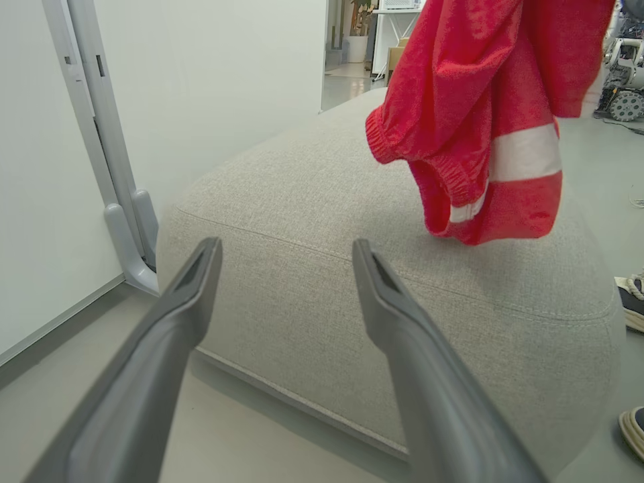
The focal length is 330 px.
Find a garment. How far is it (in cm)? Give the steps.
Pixel: (478, 114)
Endpoints: (394, 73), (558, 129)
Apparent size = √((558 - 394)² + (129 - 73)²) = 173 px
Actual size ≈ 12.1 cm
Depth = focal length × actual size / apparent size = 330 × 12.1 / 173 = 23.1 cm
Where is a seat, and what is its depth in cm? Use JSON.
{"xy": [317, 282], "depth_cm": 34.4}
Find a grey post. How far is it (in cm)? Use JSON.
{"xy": [116, 194], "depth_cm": 66.7}
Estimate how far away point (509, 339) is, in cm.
27.7
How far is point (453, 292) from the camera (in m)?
0.298
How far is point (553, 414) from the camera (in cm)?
27.6
